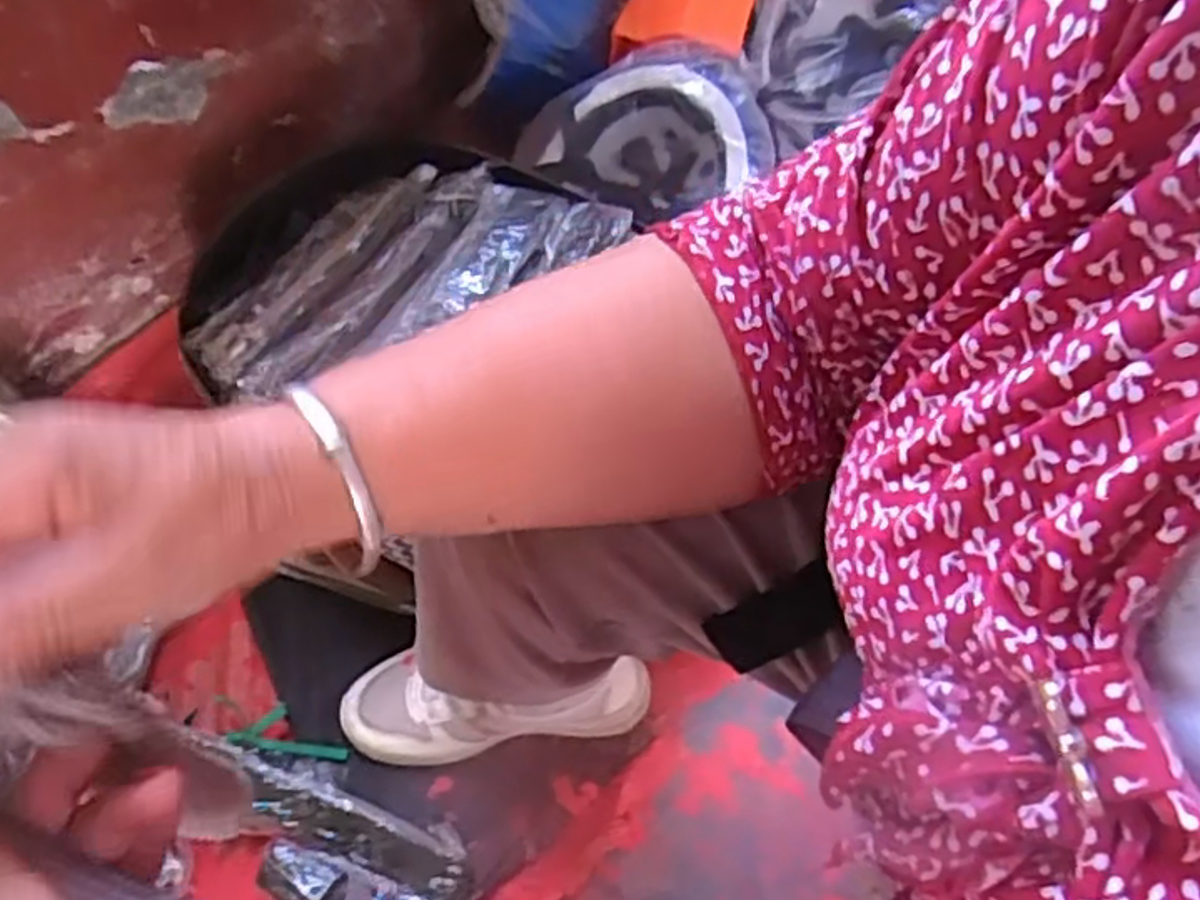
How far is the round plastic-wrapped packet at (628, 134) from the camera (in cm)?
97.1
